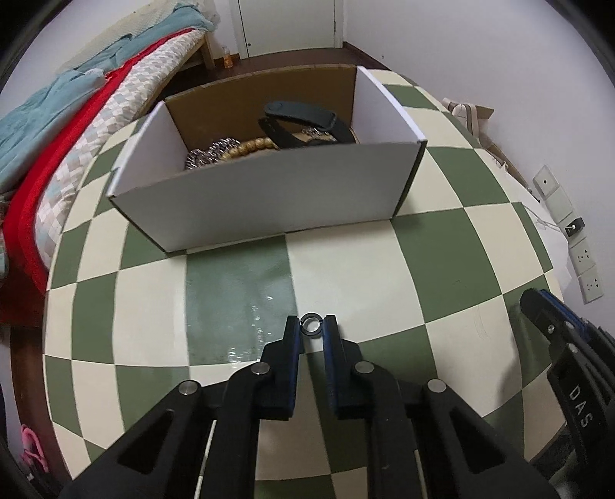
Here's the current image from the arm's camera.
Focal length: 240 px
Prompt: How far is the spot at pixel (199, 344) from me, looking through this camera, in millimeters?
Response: 129 mm.

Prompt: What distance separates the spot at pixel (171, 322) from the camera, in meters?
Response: 0.135 m.

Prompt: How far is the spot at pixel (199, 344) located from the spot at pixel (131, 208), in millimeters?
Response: 92 mm.

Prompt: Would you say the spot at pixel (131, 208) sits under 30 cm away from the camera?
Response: Yep.

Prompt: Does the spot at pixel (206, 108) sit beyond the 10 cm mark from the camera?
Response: Yep.

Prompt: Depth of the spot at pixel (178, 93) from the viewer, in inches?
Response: 47.5 in.

